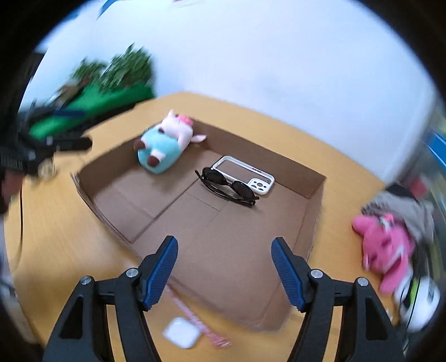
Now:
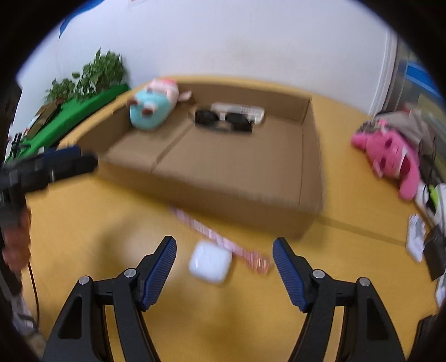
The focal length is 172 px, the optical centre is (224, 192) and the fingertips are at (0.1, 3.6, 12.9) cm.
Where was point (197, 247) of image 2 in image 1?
[174, 321]
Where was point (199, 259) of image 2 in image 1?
[173, 328]
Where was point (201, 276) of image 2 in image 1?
[172, 340]
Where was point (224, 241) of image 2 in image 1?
[196, 320]
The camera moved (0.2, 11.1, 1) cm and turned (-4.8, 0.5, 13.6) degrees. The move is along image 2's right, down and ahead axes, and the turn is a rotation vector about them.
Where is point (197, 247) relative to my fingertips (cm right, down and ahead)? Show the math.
Match in image 1: (174, 321)
Lens distortion: too large to triangulate
Depth ~ 17.8 cm
Right of the camera ~ -2.9 cm
Down from the camera ~ 6.0 cm
From the fingertips = (right, down, depth) - fingertips = (-2.9, 6.0, 17.8) - (0.1, 3.6, 12.9) = (-3.0, 2.4, 4.9) cm
Between the fingers? no
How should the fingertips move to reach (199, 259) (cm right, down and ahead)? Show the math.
Match in image 1: (173, 328)
Lens distortion: too large to triangulate
Depth ~ 16.4 cm
Right of the camera ~ -2.5 cm
Down from the camera ~ 6.9 cm
From the fingertips = (right, down, depth) - fingertips = (-2.5, 6.9, 16.4) - (0.1, 3.6, 12.9) = (-2.6, 3.3, 3.5) cm
Between the fingers? no
